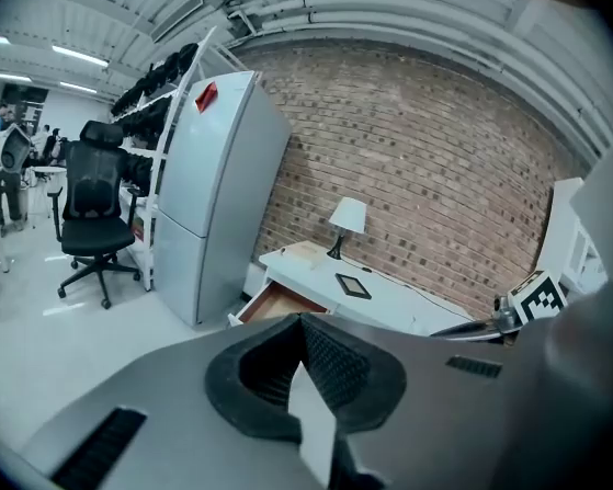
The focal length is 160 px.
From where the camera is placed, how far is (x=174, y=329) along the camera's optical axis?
835 millimetres

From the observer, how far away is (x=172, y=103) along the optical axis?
0.620 meters

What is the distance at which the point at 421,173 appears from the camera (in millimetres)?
907

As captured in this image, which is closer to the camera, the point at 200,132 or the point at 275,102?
the point at 200,132

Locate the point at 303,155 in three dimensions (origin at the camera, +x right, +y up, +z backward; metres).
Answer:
(-0.018, 0.661, -1.119)

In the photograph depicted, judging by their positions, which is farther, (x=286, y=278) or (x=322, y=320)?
(x=286, y=278)

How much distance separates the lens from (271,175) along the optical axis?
1077mm

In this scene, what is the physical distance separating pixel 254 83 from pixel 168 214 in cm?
86.8

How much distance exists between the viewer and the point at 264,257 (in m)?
0.668

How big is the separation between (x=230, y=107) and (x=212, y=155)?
0.242 meters

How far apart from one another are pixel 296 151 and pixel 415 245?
1057 mm

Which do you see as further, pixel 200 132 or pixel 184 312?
pixel 184 312

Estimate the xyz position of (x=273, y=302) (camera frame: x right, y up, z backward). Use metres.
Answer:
(-0.155, -0.276, -0.767)

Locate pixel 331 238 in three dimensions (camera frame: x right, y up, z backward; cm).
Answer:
(17.6, 4.5, -115.1)

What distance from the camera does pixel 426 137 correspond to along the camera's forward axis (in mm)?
850

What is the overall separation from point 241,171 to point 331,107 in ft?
2.757

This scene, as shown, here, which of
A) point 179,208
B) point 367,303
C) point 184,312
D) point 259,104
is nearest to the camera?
point 367,303

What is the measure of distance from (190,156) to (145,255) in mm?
800

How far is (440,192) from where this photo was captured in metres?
0.888

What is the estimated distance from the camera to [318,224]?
1.164m

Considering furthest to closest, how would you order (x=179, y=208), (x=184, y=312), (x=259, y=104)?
(x=184, y=312), (x=179, y=208), (x=259, y=104)

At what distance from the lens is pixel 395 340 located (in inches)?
2.86

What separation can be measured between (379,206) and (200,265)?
1142 mm
